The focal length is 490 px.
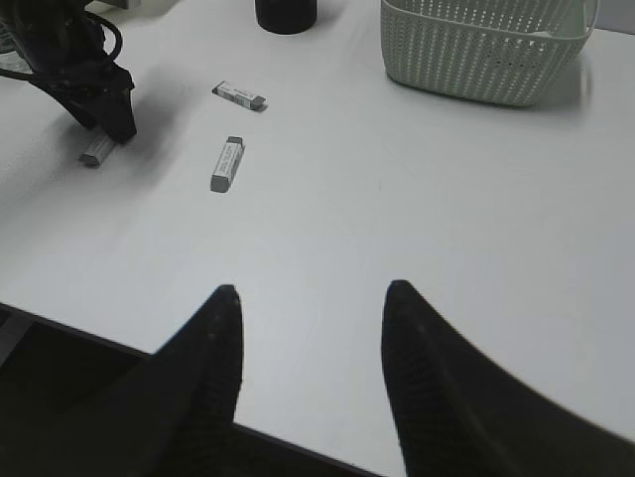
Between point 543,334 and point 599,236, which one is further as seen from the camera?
point 599,236

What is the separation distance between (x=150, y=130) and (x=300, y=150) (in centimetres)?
15.1

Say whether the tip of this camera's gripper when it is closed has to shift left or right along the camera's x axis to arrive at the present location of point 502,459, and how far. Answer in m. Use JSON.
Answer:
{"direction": "right", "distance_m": 0.022}

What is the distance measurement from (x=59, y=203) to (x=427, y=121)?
35.4 centimetres

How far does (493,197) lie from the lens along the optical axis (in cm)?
43.3

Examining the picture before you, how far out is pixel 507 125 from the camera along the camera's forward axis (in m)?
0.492

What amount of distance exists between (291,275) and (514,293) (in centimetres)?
17.2

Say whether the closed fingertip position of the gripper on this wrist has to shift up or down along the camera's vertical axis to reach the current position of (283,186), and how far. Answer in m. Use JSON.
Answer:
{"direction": "up", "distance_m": 0.056}

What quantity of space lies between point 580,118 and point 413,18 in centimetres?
20.0

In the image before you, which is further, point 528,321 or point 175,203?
point 175,203

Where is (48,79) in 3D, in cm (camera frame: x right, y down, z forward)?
(-20.8, -10.7, 37.7)

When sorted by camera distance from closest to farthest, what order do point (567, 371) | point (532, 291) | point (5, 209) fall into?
point (567, 371) → point (532, 291) → point (5, 209)

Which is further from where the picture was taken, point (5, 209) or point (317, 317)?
point (5, 209)

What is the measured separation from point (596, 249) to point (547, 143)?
126 mm

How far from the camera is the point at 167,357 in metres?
0.084

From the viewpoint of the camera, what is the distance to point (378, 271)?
0.385 m

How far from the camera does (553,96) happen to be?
520 mm

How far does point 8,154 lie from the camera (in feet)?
1.527

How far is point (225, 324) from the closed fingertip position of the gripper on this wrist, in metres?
0.029

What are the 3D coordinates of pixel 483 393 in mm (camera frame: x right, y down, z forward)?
(25, 26, 74)

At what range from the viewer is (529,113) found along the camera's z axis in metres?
0.504

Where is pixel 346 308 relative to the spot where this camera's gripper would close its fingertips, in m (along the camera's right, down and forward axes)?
(0.022, 0.041, 0.244)

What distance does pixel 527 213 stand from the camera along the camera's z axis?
0.422 metres

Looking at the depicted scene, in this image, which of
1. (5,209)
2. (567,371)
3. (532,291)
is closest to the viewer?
(567,371)

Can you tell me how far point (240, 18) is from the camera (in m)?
0.611

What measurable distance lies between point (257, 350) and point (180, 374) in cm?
27.6

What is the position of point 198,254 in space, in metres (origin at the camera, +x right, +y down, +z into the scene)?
(-0.098, 0.028, 0.396)
